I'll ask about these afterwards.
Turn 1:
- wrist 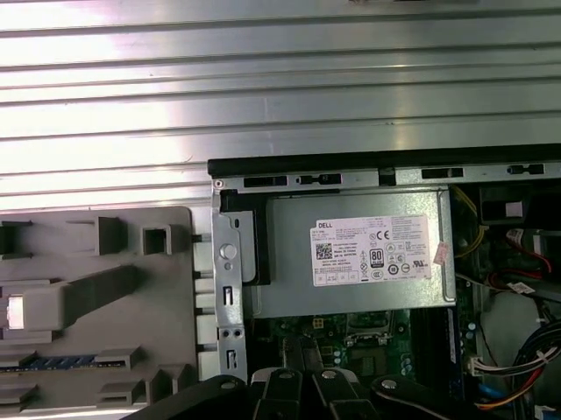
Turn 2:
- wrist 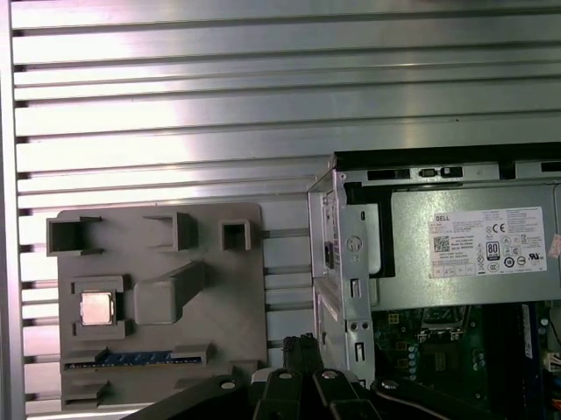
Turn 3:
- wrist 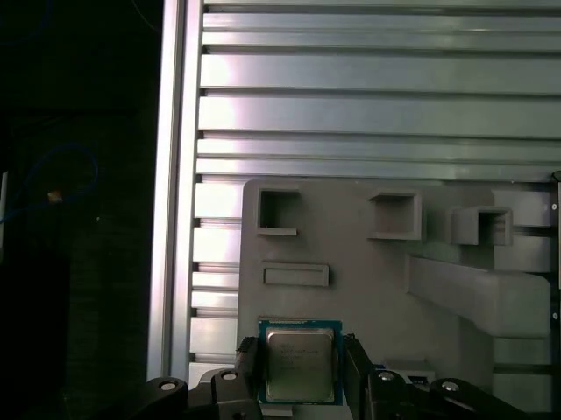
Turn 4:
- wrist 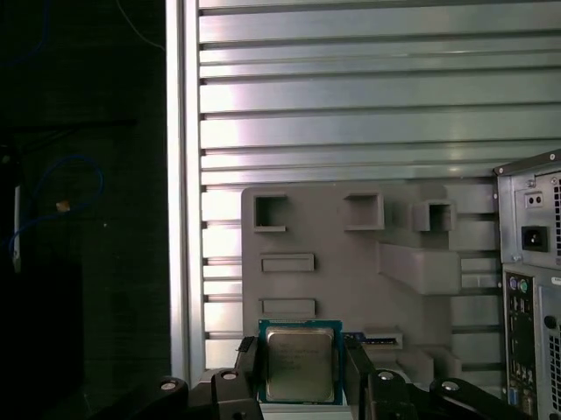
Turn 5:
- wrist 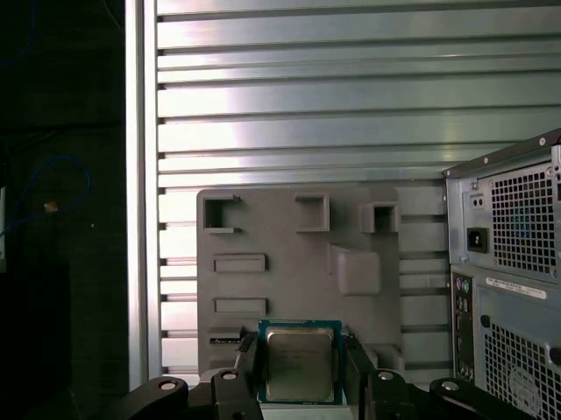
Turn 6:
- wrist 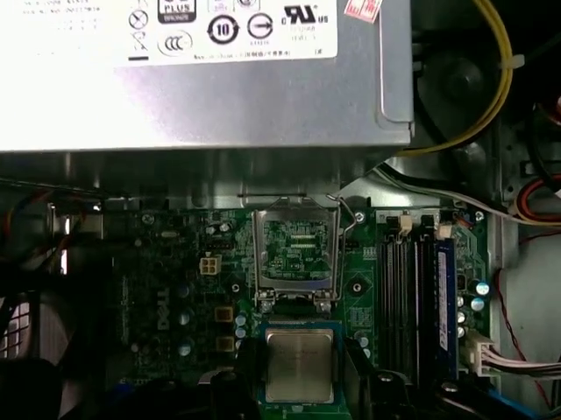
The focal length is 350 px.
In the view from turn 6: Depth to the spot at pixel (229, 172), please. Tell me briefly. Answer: The spot at pixel (229, 172) sits about 116 millimeters away.
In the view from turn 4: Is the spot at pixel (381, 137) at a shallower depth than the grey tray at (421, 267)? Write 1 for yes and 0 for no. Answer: 0
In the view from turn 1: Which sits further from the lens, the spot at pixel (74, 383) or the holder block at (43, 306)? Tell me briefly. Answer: The spot at pixel (74, 383) lies farther out.
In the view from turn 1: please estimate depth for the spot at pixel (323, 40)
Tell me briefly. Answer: Roughly 392 millimeters from the viewpoint.
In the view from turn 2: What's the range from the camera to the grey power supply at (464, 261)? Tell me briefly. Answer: About 224 millimeters from the camera.
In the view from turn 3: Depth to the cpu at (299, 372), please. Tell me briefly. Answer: Maybe 146 millimeters.
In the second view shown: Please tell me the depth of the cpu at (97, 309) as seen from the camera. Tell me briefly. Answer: Close to 354 millimeters.
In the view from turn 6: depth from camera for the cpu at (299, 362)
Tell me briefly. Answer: Depth: 151 millimeters.
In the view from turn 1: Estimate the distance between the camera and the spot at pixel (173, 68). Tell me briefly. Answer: I'd estimate 387 millimeters.
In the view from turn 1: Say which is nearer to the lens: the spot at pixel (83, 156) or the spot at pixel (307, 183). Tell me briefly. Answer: The spot at pixel (307, 183), by the look of it.
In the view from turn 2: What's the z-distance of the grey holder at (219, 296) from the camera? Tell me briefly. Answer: Looks like 371 millimeters.
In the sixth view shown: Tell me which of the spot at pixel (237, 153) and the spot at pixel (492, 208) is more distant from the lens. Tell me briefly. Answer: Probably the spot at pixel (492, 208).
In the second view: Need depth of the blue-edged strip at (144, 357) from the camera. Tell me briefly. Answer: Close to 353 millimeters.
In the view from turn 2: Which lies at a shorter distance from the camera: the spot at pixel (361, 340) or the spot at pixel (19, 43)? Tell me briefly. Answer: The spot at pixel (361, 340) is the nearer one.
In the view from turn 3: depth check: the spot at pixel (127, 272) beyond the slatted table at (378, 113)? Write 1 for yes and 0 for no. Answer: 1
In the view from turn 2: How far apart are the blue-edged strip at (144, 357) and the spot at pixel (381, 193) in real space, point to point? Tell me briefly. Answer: Close to 294 millimeters.
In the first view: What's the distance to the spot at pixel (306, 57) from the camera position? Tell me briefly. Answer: Close to 391 millimeters.
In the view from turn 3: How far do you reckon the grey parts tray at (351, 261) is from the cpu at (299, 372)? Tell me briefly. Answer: The distance is about 162 millimeters.
